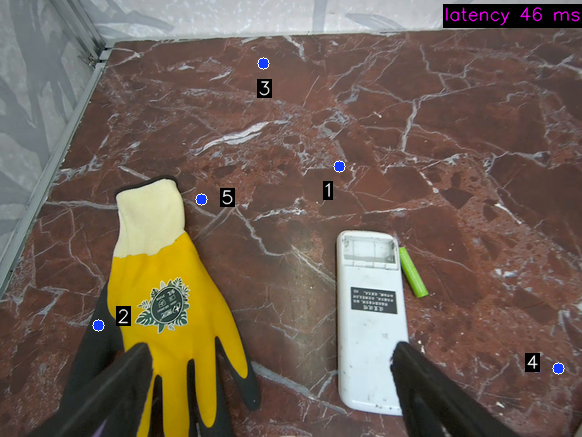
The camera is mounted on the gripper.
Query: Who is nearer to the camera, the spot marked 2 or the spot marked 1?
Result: Closer: the spot marked 2
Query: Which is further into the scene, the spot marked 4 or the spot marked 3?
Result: The spot marked 3 is deeper.
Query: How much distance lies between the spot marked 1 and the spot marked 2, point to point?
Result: About 10.9 in, straight-line.
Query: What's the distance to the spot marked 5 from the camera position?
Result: It's 10.5 in away.
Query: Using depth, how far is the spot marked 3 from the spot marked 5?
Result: That's roughly 8.7 in.
